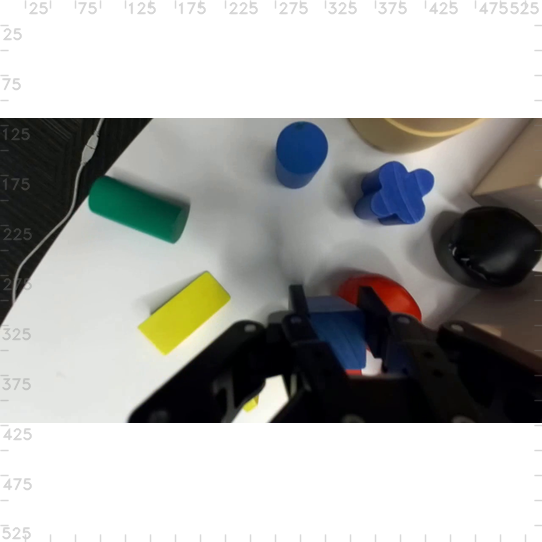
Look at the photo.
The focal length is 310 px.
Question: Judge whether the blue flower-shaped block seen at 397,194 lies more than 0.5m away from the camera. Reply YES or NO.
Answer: NO.

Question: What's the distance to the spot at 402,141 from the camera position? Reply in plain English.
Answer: It's 0.202m away.

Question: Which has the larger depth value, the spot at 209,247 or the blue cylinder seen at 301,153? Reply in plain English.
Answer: The spot at 209,247 is deeper.

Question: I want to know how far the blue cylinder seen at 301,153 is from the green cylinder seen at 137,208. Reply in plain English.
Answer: roughly 0.122m

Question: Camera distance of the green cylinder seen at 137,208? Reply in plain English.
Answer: Estimated at 0.218m.

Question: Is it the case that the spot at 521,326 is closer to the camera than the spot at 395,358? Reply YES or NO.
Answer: NO.

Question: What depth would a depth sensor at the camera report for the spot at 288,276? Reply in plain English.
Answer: 0.246m or so.

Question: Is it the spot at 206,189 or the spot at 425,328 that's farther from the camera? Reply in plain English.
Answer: The spot at 206,189, I'd say.

